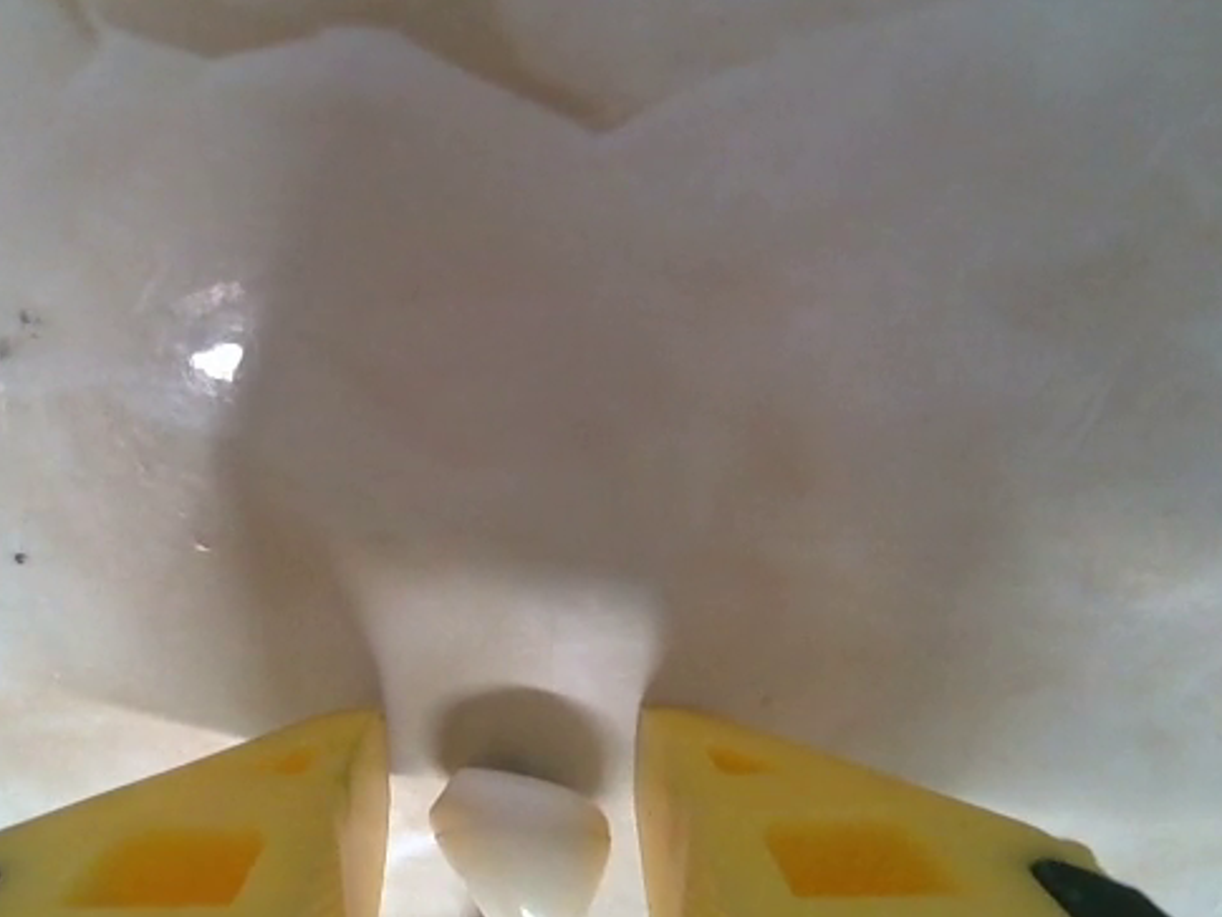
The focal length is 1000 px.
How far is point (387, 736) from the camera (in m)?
0.09
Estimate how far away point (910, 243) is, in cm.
6.8
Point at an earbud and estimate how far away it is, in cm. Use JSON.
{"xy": [521, 850], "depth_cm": 8.7}
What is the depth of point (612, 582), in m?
0.08
